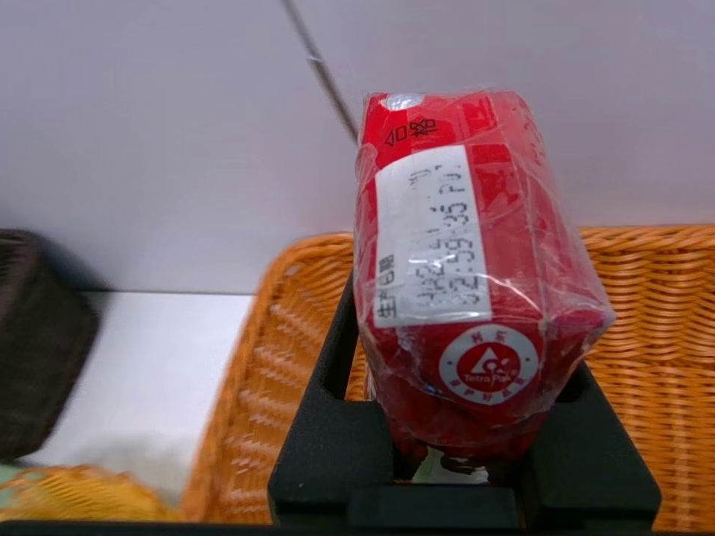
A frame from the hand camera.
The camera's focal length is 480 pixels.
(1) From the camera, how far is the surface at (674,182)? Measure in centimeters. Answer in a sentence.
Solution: The surface at (674,182) has a depth from the camera of 20.5 cm.
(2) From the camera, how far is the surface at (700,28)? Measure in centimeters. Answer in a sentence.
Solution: The surface at (700,28) has a depth from the camera of 14.8 cm.
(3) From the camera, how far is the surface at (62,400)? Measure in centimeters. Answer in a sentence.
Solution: The surface at (62,400) has a depth from the camera of 42.7 cm.
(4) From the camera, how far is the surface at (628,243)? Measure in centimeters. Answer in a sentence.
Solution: The surface at (628,243) has a depth from the camera of 22.6 cm.
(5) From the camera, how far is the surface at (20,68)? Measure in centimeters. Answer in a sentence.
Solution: The surface at (20,68) has a depth from the camera of 24.4 cm.
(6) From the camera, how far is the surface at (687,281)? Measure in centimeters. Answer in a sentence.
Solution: The surface at (687,281) has a depth from the camera of 22.4 cm.
